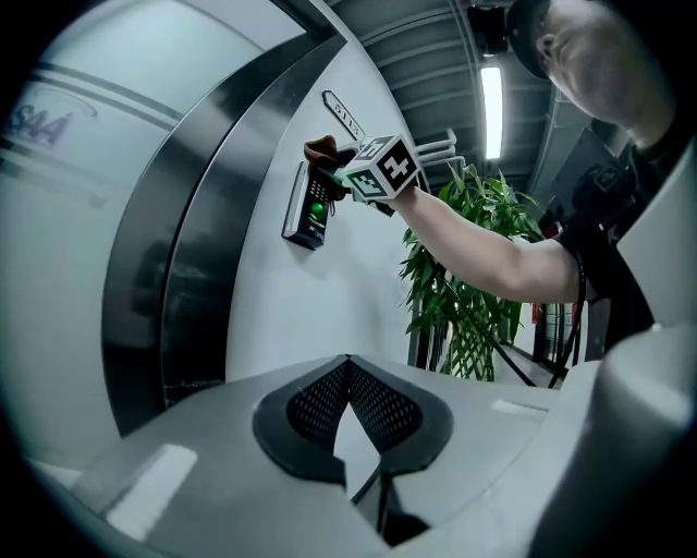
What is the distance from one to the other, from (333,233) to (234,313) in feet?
0.964

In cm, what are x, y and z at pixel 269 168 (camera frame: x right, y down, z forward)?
(-15.5, -21.3, 27.1)

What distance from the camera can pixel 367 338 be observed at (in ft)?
1.779

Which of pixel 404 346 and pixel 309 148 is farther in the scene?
pixel 404 346

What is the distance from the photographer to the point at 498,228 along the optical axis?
501 mm

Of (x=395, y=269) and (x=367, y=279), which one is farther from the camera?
(x=395, y=269)

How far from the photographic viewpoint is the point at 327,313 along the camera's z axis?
1.278ft

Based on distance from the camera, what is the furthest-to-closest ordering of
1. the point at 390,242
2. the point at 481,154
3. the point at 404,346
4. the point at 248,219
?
the point at 481,154, the point at 404,346, the point at 390,242, the point at 248,219

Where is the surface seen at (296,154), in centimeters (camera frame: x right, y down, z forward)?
(-12.0, -28.4, 32.1)

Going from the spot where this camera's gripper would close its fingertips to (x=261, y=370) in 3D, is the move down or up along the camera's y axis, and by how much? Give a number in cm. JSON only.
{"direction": "down", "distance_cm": 11.2}

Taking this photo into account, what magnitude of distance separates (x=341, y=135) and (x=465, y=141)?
2.639 metres

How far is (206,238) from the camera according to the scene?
0.565 feet

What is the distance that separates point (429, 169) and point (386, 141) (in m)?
2.998

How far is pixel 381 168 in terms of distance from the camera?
0.180 meters

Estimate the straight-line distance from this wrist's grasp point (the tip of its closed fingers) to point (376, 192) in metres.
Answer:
0.210

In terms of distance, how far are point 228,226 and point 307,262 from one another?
0.178 m

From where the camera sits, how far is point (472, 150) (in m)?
1.780

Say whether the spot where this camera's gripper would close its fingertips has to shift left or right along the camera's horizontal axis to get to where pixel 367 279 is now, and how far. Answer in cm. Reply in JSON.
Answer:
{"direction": "right", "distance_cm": 5.6}

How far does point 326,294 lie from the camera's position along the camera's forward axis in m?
0.390

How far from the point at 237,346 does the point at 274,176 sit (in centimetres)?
31.8

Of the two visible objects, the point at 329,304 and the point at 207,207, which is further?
the point at 329,304

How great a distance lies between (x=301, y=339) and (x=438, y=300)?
0.436 meters

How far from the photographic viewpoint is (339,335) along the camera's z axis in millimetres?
423

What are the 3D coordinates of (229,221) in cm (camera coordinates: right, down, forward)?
(-16.7, -7.7, 19.5)

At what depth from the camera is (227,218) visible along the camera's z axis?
0.192m

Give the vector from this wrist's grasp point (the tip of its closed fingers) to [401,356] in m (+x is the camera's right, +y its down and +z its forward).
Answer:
(0.291, 0.404, 0.744)

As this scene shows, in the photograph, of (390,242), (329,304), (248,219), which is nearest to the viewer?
(248,219)
